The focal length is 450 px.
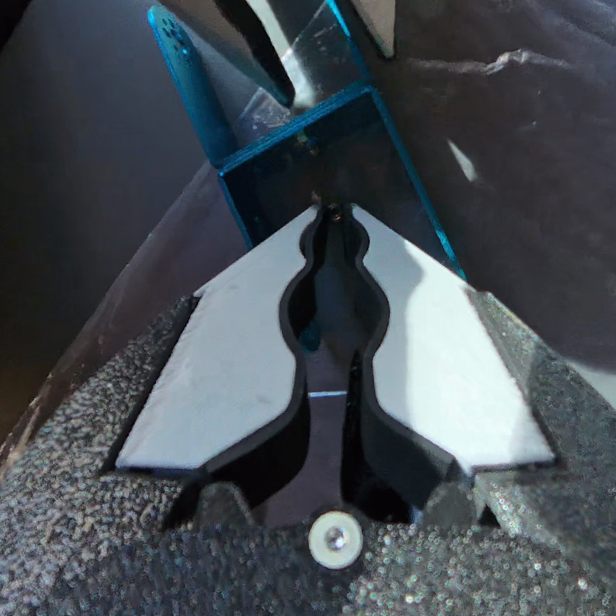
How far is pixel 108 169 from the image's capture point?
0.184 m

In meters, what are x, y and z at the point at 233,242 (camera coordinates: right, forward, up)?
(-0.028, 0.171, 0.026)

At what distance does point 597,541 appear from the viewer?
0.056 meters

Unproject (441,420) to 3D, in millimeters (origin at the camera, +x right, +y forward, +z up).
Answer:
(21, 71, -17)

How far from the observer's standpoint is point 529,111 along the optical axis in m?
0.130

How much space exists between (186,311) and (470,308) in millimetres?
57

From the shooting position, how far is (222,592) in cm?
5.2

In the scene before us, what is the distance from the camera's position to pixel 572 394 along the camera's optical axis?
0.073 m

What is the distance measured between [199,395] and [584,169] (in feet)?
0.420

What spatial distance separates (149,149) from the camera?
0.177 m

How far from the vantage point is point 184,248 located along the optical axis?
178 mm

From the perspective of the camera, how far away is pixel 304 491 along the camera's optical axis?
17.5 cm

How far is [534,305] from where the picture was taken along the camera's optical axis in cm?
13.9

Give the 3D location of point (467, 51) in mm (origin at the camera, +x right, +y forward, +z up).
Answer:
(52, 133, 84)
